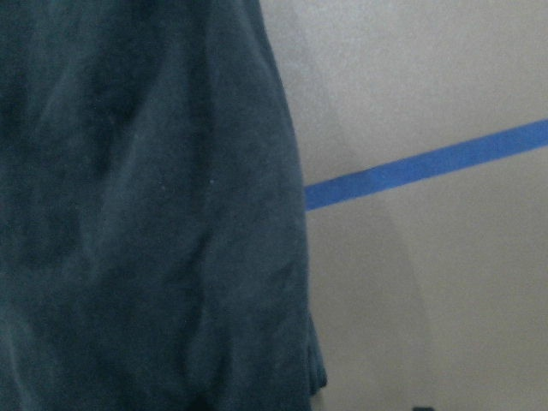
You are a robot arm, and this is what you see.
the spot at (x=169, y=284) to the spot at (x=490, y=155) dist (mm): 132
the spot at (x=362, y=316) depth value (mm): 157
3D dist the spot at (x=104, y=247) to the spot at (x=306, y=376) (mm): 84
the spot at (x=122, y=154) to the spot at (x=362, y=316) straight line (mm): 111
